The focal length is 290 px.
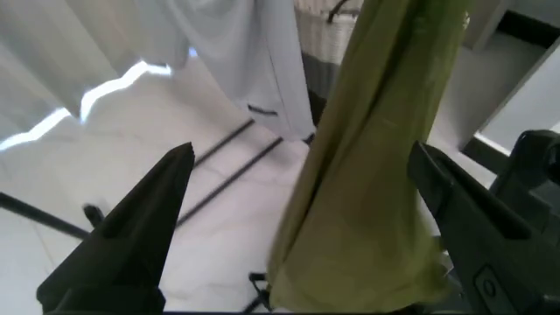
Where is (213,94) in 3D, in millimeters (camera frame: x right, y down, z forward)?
(-273, -277, 1208)

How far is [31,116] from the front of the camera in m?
1.11

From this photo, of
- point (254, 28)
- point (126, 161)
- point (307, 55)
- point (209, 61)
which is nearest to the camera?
point (254, 28)

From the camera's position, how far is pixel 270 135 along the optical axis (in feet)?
3.55

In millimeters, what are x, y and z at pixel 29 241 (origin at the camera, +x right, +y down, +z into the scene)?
(-797, 267, 902)

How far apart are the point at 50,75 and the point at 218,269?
960 mm

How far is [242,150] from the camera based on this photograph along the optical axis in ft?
3.45

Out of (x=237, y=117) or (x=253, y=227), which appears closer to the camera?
(x=253, y=227)

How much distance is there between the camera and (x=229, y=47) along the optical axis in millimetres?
592

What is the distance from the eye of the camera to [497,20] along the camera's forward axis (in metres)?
1.17

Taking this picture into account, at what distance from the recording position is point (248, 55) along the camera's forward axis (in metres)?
0.61

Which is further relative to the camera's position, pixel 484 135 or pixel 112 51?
pixel 112 51

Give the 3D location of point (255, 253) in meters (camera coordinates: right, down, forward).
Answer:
(-0.064, 0.286, 0.859)

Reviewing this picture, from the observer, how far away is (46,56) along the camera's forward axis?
3.361ft

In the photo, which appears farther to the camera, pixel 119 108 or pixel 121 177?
pixel 119 108

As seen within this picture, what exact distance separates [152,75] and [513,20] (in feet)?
5.28

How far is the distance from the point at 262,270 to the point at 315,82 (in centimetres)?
58.8

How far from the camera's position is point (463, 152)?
98.3cm

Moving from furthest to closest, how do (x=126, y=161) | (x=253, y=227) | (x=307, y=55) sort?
(x=126, y=161) → (x=253, y=227) → (x=307, y=55)

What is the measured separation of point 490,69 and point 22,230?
1858mm

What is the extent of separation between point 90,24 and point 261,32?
884mm

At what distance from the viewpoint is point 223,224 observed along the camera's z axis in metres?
0.91

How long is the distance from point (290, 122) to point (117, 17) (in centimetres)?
90.9
